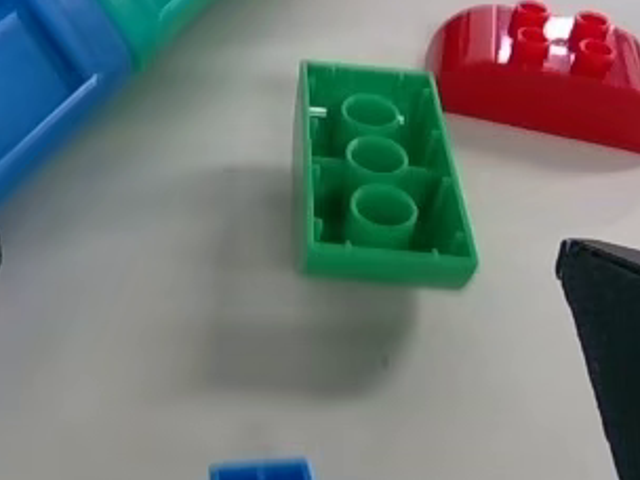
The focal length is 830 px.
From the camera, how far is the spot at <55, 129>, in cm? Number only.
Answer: 15.5
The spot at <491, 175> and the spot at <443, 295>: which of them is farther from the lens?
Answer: spot at <491, 175>
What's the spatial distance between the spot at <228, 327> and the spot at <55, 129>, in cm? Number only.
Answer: 5.4
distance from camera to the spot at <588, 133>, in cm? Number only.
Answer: 23.4
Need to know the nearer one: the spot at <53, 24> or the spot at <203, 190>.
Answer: spot at <53, 24>
